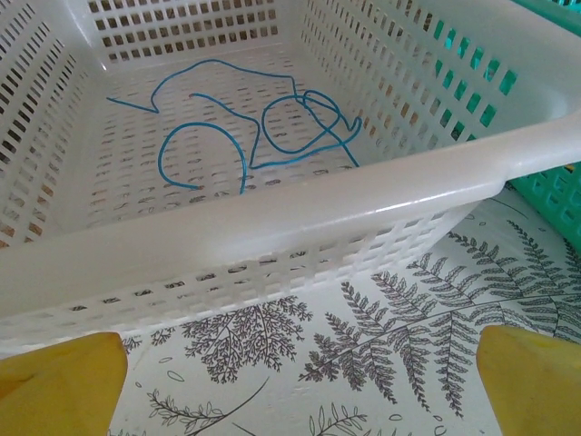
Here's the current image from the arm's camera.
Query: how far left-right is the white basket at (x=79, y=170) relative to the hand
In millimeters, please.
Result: From here, 151 millimeters left.
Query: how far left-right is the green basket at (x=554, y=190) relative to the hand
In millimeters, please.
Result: From here, 131 millimeters right.
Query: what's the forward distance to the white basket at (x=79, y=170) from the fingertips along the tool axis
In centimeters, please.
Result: 16.3 centimeters in the pointing direction.
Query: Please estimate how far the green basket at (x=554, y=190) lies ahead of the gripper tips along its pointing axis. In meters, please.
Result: Roughly 0.099 meters.
